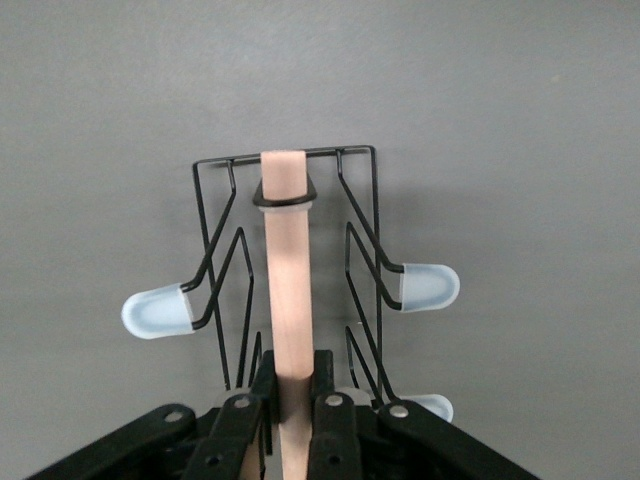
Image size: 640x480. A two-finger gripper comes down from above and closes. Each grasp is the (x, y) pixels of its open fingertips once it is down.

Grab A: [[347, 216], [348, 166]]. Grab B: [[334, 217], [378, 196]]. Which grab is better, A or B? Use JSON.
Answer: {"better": "B", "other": "finger_hits_object"}

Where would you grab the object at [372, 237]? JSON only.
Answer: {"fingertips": [[334, 202], [363, 186]]}

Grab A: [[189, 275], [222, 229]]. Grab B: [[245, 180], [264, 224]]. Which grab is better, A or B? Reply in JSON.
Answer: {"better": "A", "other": "misses"}

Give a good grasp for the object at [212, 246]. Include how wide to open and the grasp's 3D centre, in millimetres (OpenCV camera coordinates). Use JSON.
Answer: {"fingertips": [[196, 235], [236, 250]], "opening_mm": 31, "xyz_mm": [-78, -1, 283]}

